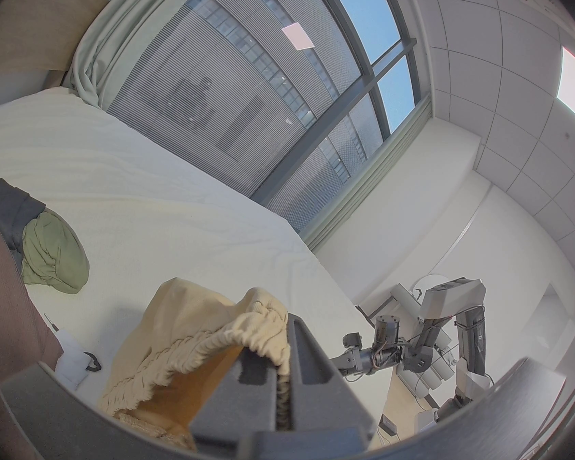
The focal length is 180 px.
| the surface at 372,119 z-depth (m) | 1.60 |
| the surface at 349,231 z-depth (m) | 2.14 |
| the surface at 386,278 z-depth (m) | 2.09 |
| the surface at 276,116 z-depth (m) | 1.19 |
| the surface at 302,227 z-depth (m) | 2.04 |
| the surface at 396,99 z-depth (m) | 1.53 |
